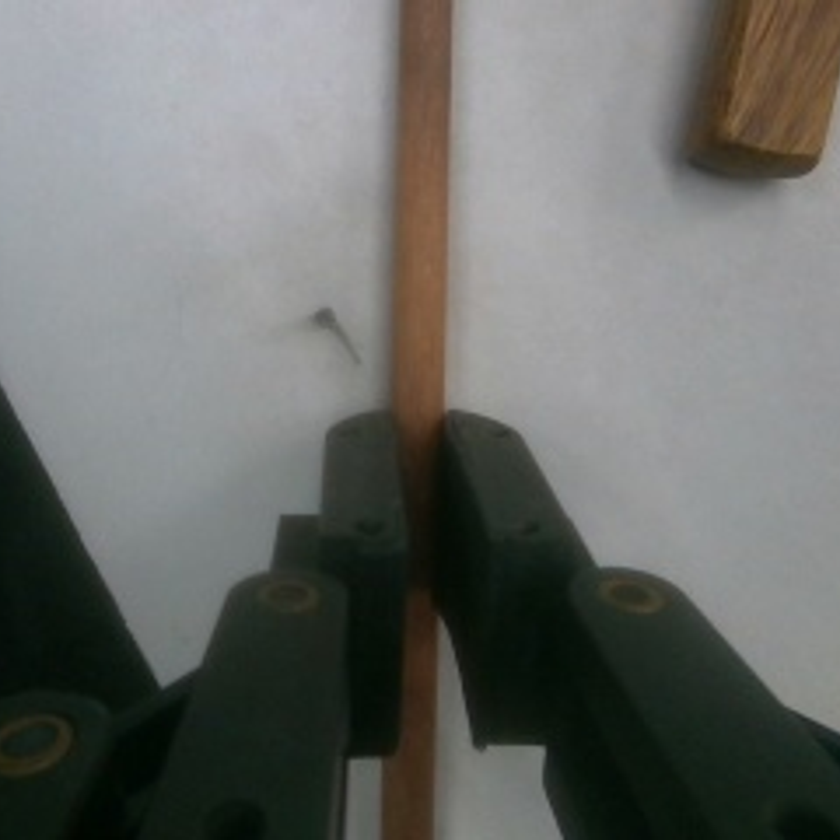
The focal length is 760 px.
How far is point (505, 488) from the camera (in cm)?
7.6
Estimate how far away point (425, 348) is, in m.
0.10
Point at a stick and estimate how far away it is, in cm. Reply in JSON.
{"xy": [425, 103], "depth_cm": 10.1}
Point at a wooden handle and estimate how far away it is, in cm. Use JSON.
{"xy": [761, 131], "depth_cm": 9.4}
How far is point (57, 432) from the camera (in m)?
0.11
